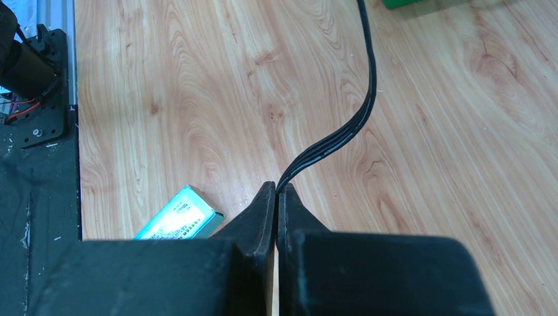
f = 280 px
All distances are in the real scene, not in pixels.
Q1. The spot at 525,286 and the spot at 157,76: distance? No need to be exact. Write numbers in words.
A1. four hundred ninety-eight millimetres

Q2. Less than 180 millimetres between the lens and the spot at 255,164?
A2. no

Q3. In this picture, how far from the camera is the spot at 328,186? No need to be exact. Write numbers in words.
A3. three hundred twenty-six millimetres

